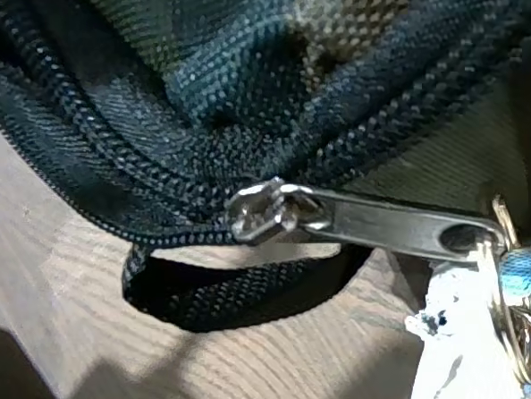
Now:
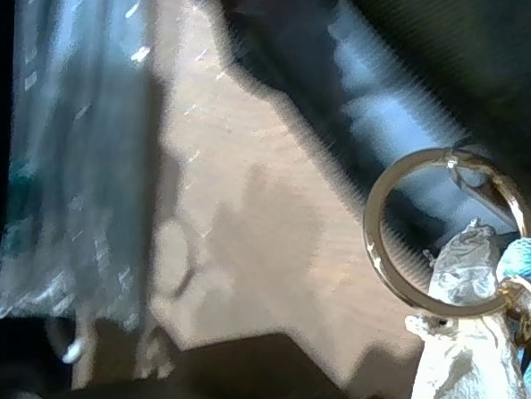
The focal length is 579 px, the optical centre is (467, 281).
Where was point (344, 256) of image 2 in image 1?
[91, 247]
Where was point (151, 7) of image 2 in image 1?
out of view
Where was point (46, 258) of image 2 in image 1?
out of view
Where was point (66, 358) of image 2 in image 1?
out of view
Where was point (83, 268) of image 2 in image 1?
out of view
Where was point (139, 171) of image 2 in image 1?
out of view
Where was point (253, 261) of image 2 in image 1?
out of view
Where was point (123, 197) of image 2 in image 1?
out of view
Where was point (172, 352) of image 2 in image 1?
out of view
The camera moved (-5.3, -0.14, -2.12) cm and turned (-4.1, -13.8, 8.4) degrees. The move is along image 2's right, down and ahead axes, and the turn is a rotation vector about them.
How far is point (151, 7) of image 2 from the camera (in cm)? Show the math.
Same point in image 1: out of view, so can't triangulate
Depth ≈ 49.6 cm
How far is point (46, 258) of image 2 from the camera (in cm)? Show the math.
Same point in image 1: out of view, so can't triangulate
Depth ≈ 58.0 cm
